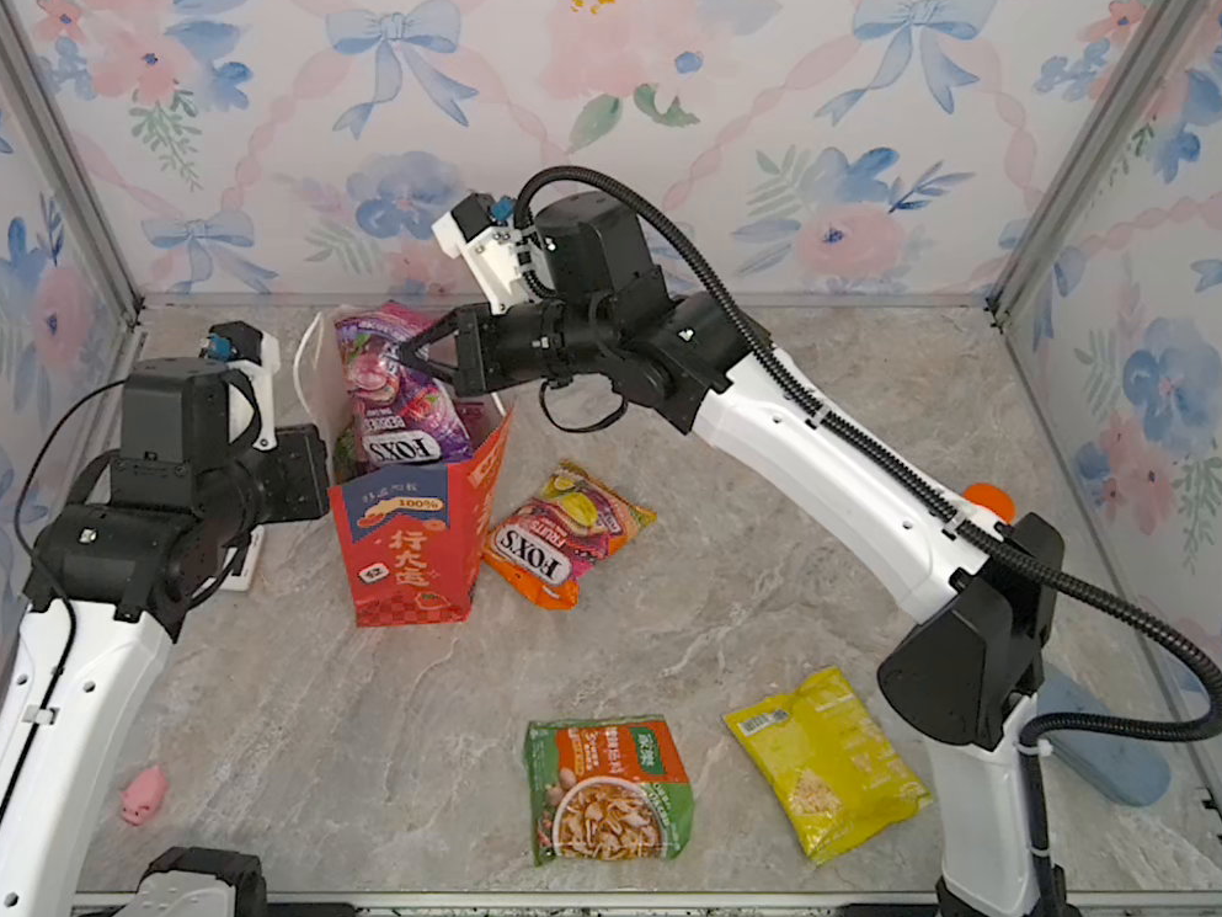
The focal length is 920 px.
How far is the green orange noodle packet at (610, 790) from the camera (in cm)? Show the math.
Physical span ≈ 14.5 cm
Opposite edges: (530, 792), (689, 787)
Span in the image = √((689 - 530)² + (792 - 787)²) = 159 px
Distance = focal length · physical span / span in the image = 920 · 14.5 / 159 = 83.9 cm
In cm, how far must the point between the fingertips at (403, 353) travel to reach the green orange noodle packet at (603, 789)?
43.5
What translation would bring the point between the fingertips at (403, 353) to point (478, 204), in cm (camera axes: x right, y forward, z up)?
6.3, -5.9, 10.9
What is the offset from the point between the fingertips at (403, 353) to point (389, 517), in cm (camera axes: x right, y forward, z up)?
-1.8, 5.1, -14.0
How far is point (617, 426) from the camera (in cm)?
69.6
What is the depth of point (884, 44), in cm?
99.1
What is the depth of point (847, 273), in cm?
124.9
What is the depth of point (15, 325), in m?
1.008
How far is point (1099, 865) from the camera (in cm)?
80.3
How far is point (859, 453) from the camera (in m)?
0.536
